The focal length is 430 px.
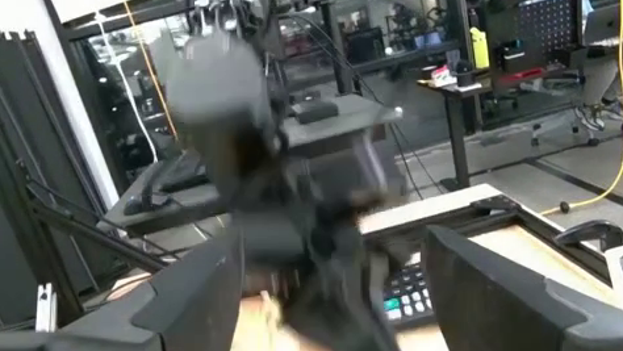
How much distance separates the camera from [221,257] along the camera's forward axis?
0.08 meters

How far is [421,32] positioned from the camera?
11.486 feet

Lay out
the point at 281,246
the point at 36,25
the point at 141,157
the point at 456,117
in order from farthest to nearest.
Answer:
the point at 141,157 > the point at 36,25 > the point at 456,117 > the point at 281,246

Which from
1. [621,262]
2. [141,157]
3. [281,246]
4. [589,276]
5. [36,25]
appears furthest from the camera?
[141,157]

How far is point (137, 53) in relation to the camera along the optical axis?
343.5 centimetres

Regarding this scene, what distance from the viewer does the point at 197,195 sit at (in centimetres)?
106.8

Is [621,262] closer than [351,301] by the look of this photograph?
No

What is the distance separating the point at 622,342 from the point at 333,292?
16.8cm

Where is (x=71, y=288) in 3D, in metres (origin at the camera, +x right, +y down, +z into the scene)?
(-0.381, 0.179, 0.659)

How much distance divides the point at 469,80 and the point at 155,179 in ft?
6.26

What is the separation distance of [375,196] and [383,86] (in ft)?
11.36

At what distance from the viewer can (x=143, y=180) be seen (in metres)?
1.30

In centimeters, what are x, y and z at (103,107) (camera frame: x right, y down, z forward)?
(-179.1, -58.7, 356.2)

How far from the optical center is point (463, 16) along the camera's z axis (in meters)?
3.38

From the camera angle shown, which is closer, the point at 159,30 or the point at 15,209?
the point at 15,209

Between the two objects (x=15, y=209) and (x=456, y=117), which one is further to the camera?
(x=456, y=117)

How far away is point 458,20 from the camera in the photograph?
3.40m

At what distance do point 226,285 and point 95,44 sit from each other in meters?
3.92

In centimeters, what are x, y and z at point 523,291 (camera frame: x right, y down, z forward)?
(3.4, 1.9, 7.0)

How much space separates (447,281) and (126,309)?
0.207 feet

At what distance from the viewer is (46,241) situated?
0.63m

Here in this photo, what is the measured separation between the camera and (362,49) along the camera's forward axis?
354.0cm

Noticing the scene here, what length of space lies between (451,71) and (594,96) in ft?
3.48
